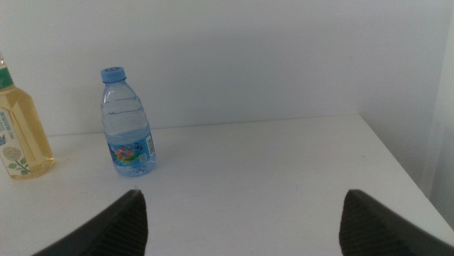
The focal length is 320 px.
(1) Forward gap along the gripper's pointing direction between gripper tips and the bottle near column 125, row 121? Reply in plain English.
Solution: Counting only the direction the gripper points, the bottle near column 125, row 121 is ahead of the jaw tips by 348 mm.
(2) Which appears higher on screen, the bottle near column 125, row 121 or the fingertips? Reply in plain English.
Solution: The bottle near column 125, row 121 is higher in the camera image.
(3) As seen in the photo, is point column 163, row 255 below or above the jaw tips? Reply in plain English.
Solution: Point column 163, row 255 appears below the jaw tips in the photo.
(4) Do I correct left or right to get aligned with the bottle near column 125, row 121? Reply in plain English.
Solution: For alignment with the bottle near column 125, row 121, the direction of travel is left.
